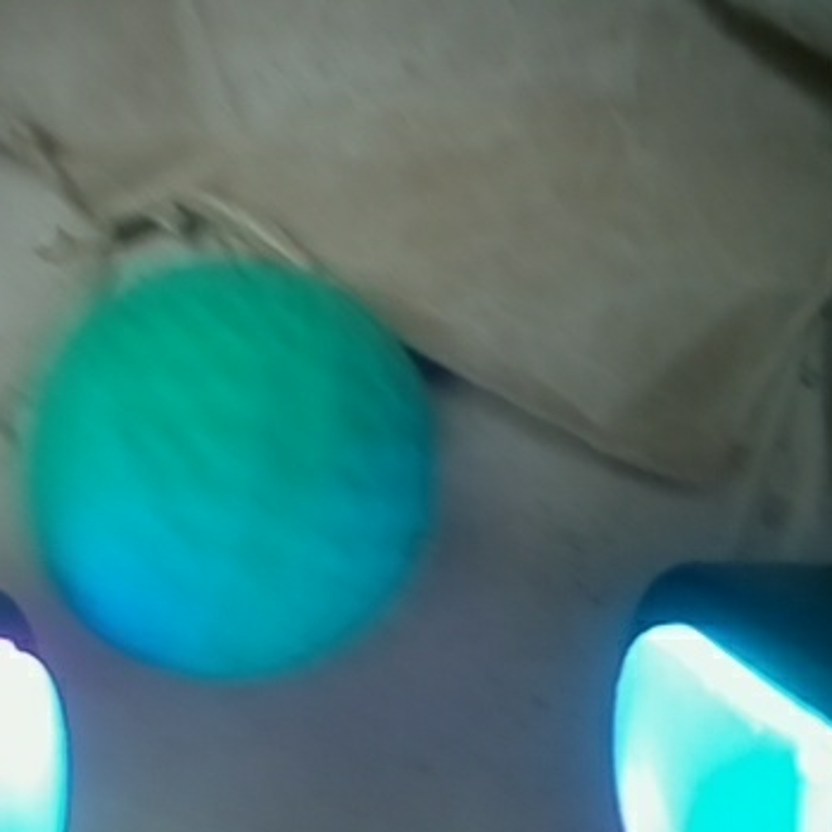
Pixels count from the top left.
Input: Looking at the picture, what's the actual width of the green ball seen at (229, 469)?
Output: 0.035 m
